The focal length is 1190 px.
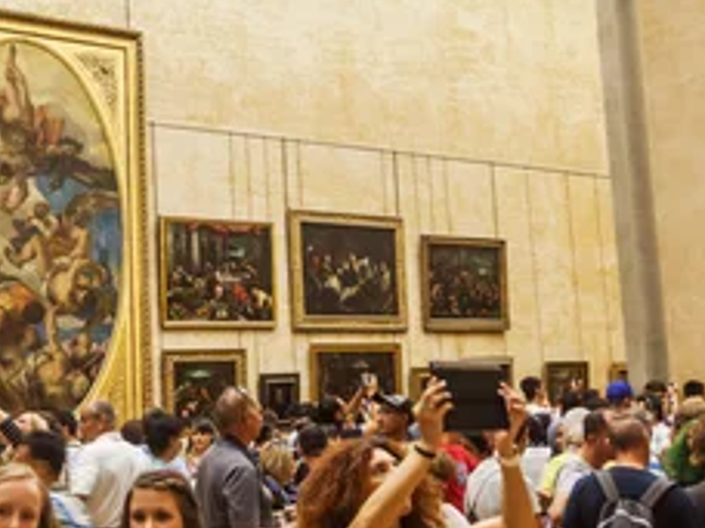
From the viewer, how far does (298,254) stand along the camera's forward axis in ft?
59.5

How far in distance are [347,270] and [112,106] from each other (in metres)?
4.71

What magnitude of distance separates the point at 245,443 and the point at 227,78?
1227cm

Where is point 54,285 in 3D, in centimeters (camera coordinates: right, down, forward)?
(-387, 29, 1516)

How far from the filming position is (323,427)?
8662mm

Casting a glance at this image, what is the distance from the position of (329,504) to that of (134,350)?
500 inches

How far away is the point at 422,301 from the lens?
1982 centimetres

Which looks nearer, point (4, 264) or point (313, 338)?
point (4, 264)

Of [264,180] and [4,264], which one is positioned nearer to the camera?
[4,264]

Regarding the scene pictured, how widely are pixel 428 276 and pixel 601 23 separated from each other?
5151 millimetres

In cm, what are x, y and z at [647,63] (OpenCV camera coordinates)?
(460, -323, 2022)

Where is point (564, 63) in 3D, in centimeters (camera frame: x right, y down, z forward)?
(384, -376, 2328)

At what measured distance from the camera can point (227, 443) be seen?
621 centimetres

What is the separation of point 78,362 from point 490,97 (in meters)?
9.76

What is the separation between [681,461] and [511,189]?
14133 mm

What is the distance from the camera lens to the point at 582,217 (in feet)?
75.2

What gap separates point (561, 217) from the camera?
22.5 metres

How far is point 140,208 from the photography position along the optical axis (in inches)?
638

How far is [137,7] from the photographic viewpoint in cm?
1687

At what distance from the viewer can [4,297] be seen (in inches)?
574
